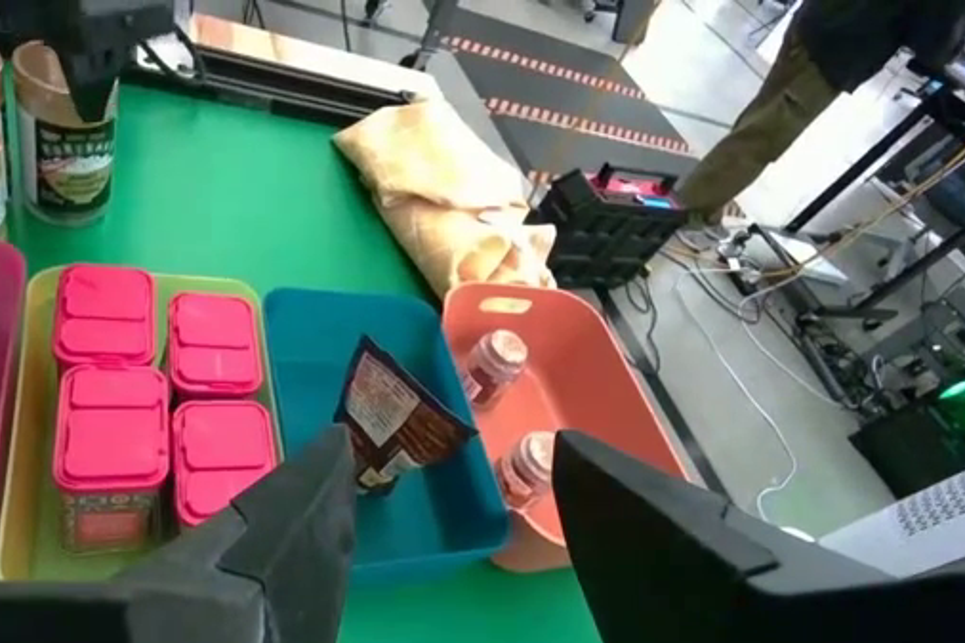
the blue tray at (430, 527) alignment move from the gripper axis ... 8 mm right, 201 mm down
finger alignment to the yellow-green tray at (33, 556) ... 195 mm left, 150 mm down
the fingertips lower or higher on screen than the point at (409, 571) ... higher
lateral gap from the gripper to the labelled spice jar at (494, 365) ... 58 mm right
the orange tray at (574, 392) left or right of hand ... right
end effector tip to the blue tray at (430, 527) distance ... 318 mm
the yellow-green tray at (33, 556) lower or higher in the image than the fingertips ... lower
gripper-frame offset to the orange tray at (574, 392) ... 130 mm right, 156 mm down, 365 mm forward
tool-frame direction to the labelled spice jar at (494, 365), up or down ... down
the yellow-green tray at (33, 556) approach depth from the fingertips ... 155 mm
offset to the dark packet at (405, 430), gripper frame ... 9 mm left, 117 mm down, 226 mm forward
